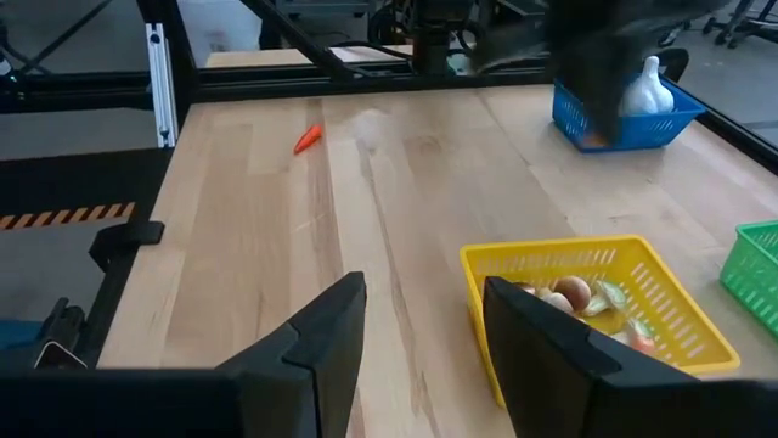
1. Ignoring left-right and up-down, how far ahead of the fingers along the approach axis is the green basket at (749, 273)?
19.2 centimeters.
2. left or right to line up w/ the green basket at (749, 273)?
Right.
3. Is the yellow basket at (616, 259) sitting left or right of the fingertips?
Right.
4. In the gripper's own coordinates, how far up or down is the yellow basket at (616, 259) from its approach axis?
8.4 centimeters down.
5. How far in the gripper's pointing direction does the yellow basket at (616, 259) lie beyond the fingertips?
19.3 centimeters.
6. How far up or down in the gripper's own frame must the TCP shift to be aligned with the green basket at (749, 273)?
9.6 centimeters down.
